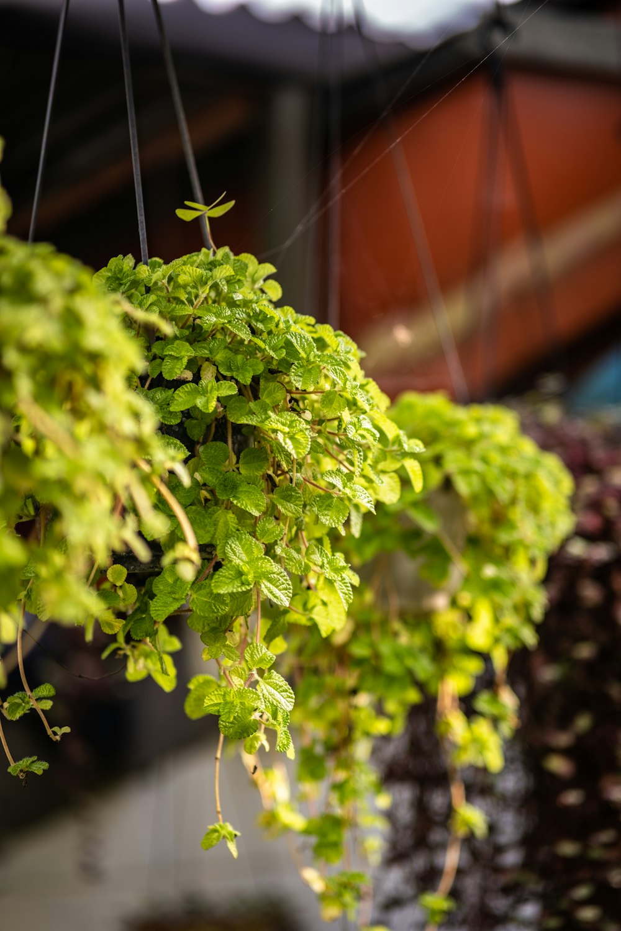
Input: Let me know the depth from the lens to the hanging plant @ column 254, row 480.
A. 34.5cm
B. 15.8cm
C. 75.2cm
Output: C. 75.2cm
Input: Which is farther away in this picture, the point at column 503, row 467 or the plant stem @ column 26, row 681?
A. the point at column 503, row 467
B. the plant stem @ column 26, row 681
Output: A. the point at column 503, row 467
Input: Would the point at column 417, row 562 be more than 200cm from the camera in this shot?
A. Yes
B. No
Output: B. No
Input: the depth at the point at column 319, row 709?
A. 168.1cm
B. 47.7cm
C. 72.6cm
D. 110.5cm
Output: D. 110.5cm
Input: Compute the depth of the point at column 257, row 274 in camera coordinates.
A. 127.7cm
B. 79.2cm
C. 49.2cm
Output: B. 79.2cm
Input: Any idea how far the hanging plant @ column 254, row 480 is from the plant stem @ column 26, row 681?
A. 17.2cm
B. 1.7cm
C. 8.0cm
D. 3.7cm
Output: A. 17.2cm
